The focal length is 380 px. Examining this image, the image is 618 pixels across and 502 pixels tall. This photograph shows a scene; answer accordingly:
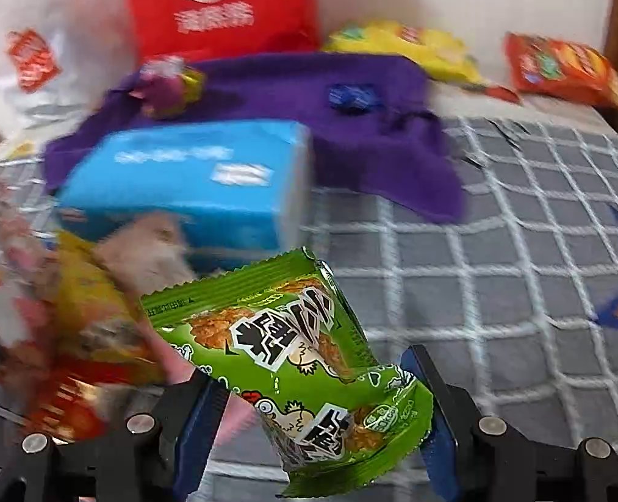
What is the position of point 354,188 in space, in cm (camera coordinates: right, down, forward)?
(3.2, -4.4, 26.2)

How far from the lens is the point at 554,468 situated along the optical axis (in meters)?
0.060

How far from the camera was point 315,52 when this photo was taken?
1.266ft

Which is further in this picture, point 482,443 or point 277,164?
point 277,164

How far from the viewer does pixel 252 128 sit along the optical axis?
0.726 ft

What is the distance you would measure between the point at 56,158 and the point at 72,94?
0.711ft

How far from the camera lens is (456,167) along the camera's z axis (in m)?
0.271

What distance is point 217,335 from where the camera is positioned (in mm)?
86

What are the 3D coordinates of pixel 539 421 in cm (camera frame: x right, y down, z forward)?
(10.7, 7.9, 13.8)

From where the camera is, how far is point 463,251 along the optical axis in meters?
0.215

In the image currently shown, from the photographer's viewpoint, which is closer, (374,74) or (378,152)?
(378,152)

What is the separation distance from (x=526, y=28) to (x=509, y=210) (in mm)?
396

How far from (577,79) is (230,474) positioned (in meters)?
0.540

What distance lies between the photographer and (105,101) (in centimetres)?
36.0

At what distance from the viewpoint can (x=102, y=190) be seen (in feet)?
0.650

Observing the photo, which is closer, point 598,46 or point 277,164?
point 277,164

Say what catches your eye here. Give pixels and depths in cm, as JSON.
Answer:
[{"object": "green snack packet", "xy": [298, 372], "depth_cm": 8.8}]

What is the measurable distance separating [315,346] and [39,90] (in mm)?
551
